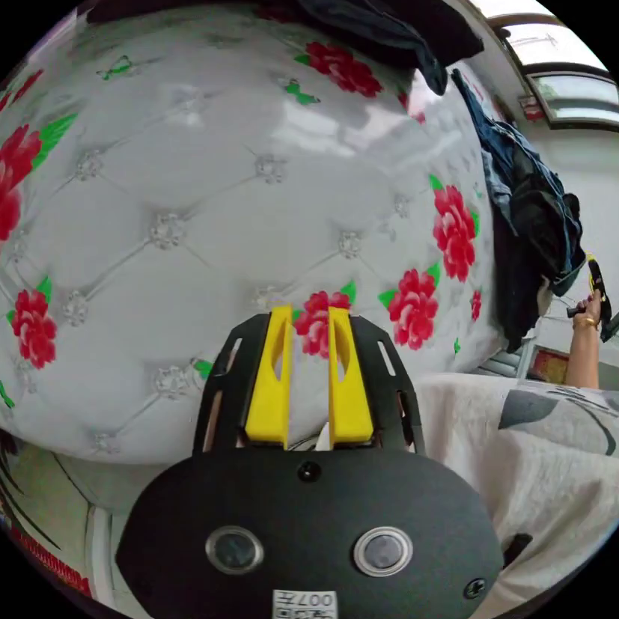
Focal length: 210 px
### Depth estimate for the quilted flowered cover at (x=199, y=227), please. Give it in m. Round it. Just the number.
0.16

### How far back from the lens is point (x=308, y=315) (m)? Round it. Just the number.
0.22

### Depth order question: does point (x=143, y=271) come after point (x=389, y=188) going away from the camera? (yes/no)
no

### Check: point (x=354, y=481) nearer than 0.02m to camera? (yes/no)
no

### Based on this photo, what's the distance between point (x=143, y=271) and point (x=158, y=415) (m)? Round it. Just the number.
0.14

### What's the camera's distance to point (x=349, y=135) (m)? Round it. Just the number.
0.21

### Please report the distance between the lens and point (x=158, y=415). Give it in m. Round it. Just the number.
0.16

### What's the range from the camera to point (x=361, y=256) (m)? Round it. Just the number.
0.24

